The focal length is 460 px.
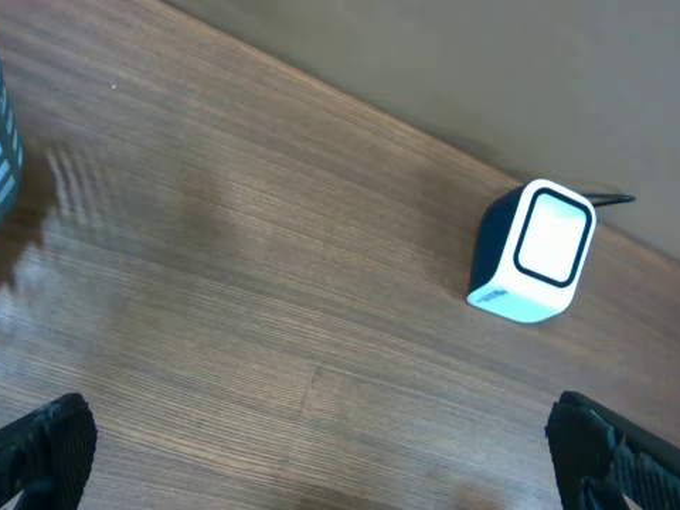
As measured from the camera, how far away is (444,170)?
51.3 centimetres

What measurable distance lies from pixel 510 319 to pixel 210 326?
30.8cm

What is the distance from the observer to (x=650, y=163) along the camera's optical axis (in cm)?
47.7

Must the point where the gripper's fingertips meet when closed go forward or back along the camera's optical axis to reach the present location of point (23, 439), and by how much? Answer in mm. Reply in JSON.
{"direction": "back", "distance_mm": 23}

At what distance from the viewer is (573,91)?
0.424 m

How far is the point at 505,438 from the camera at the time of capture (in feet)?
1.470

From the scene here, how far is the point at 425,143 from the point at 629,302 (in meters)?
0.314

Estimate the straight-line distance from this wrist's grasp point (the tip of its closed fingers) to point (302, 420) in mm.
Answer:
307

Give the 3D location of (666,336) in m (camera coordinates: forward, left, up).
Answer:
(0.566, -0.396, -0.099)

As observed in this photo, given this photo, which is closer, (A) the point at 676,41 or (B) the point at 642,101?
(A) the point at 676,41

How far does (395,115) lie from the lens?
51.0 centimetres

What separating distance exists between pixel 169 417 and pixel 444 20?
15.57 inches

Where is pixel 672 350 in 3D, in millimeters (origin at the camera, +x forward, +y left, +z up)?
(562, -400, -115)

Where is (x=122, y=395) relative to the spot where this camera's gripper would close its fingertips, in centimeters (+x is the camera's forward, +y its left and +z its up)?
(24.4, 16.0, -7.2)

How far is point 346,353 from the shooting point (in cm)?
41.3

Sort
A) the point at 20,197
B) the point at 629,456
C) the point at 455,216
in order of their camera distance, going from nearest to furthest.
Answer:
the point at 629,456 < the point at 20,197 < the point at 455,216

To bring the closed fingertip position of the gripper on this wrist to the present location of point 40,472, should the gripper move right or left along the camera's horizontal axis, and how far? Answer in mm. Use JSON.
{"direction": "left", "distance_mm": 47}

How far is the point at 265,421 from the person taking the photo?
1.220 feet

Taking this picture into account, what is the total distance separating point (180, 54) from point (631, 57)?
1.303ft

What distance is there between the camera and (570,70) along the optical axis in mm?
406

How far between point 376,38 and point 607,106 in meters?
0.223

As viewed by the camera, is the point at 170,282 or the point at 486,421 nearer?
the point at 170,282

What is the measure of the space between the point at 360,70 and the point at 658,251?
0.451 metres

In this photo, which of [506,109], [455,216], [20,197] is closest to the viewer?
[20,197]

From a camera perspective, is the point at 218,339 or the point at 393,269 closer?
the point at 218,339

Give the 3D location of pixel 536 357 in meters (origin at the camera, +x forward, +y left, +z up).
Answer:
(0.488, -0.205, -0.108)

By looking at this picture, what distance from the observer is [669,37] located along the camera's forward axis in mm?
359
